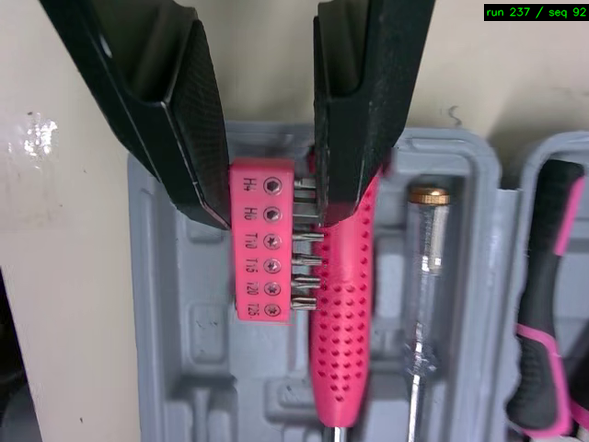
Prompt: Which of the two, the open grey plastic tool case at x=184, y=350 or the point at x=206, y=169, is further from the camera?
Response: The open grey plastic tool case at x=184, y=350.

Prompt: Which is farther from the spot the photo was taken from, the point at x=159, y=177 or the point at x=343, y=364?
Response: The point at x=343, y=364.

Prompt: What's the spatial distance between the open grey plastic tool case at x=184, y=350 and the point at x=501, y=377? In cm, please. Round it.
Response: 12 centimeters.

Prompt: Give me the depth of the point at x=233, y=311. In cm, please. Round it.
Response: 12 centimeters.

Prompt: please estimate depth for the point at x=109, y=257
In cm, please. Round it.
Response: 13 centimeters.

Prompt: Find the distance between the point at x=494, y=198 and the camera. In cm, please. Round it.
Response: 12 centimeters.

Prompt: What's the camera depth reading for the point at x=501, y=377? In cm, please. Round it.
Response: 13 centimeters.

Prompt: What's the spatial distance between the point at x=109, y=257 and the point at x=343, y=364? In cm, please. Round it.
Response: 9 centimeters.

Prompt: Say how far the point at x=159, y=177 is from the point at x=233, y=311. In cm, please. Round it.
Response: 7 centimeters.

